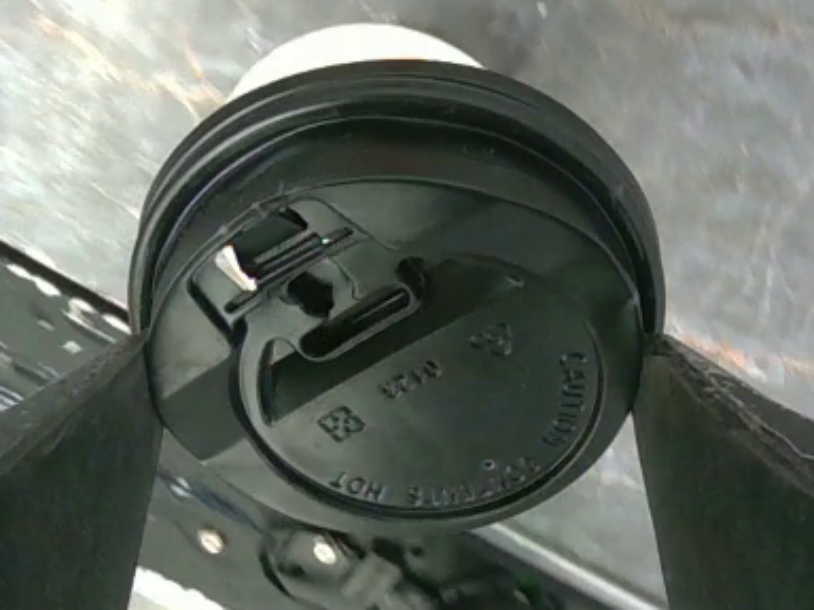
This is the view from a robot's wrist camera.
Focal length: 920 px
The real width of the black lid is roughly 8.1 centimeters.
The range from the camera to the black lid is 13.0 centimeters.
